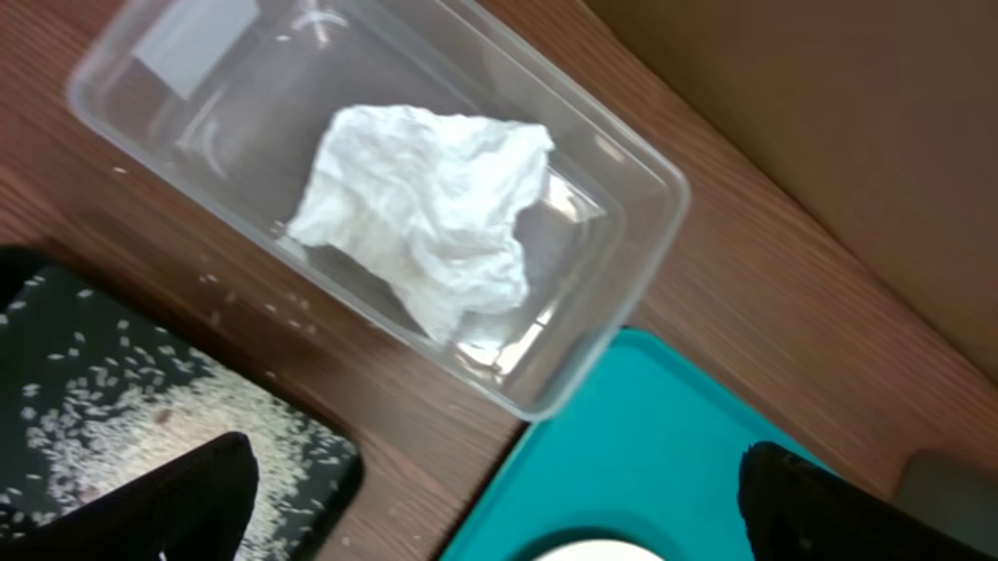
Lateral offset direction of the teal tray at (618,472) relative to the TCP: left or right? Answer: Right.
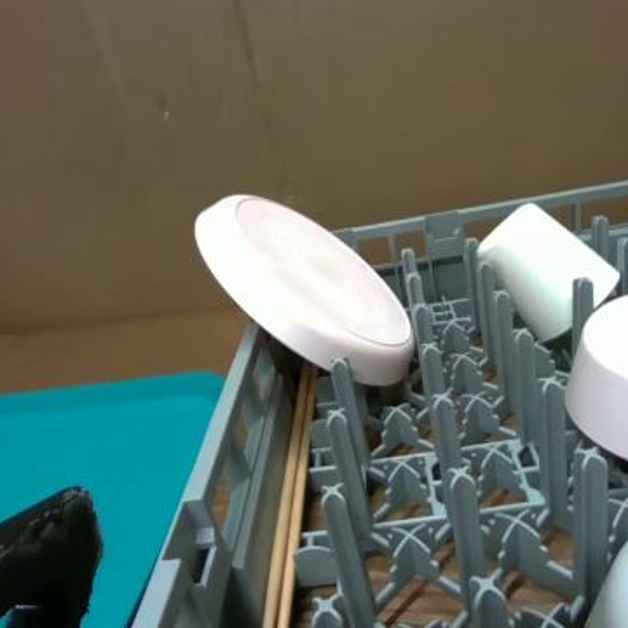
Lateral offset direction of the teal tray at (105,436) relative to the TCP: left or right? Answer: Left.
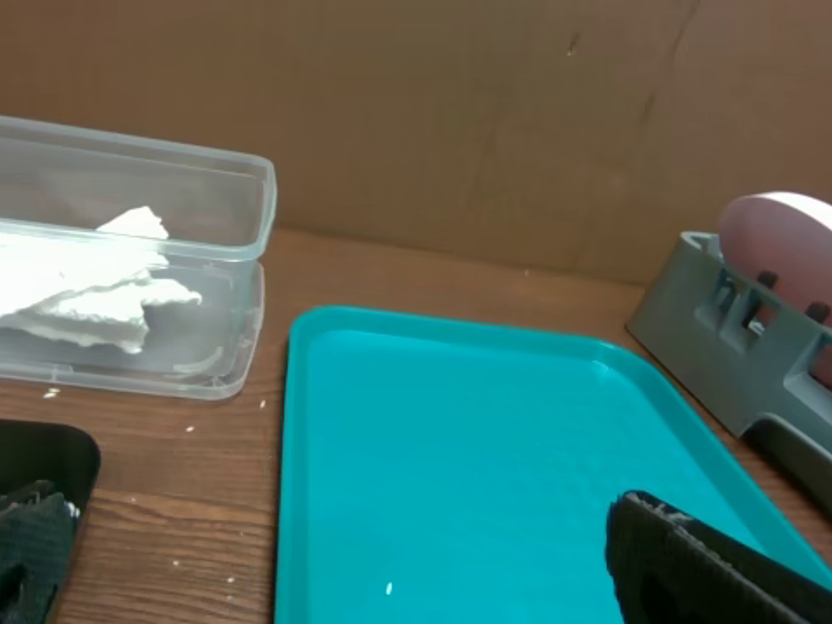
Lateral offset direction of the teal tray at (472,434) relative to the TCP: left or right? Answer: Right.
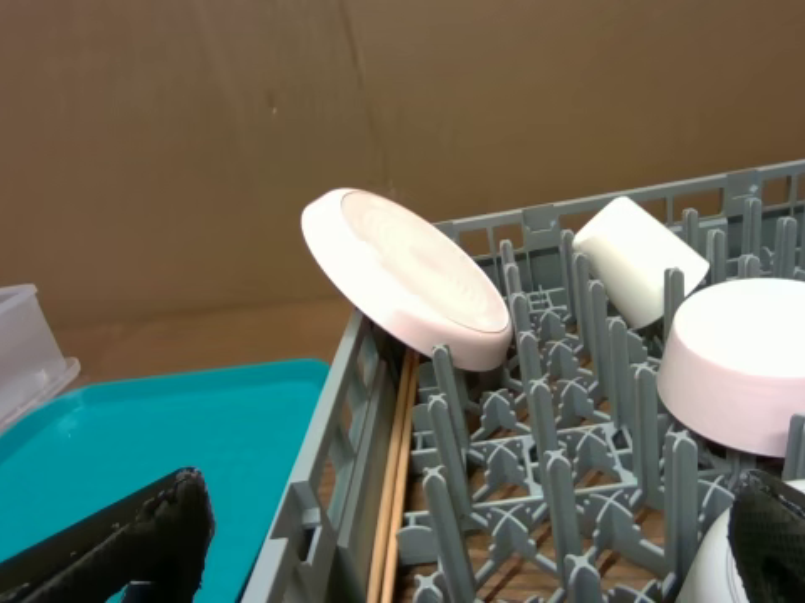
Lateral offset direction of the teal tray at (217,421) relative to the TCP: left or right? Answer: Left.
